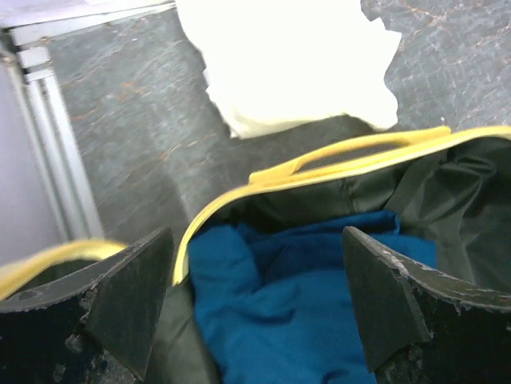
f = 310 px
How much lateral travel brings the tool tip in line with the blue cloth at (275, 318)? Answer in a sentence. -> To be in line with the blue cloth at (275, 318), the fingertips should slide 1.7 cm to the right.
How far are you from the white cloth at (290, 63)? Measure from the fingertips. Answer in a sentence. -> Right now, the white cloth at (290, 63) is 27.1 cm from the gripper tips.
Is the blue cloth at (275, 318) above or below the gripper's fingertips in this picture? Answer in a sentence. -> In the picture, the blue cloth at (275, 318) is below the gripper's fingertips.
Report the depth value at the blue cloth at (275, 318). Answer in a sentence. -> The distance between the lens and the blue cloth at (275, 318) is 28.4 cm.
